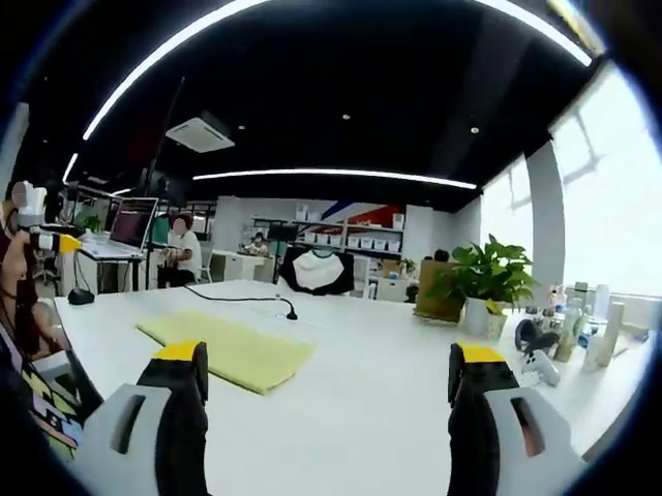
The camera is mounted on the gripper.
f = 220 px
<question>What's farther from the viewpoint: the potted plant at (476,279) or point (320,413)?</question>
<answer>potted plant at (476,279)</answer>
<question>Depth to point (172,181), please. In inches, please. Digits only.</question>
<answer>69.5</answer>
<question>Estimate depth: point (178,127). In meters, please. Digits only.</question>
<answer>2.282</answer>
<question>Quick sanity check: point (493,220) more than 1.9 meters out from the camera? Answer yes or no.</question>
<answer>yes</answer>
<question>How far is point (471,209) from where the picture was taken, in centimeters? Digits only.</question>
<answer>409.7</answer>
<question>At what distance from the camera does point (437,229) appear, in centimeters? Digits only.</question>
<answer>503.6</answer>
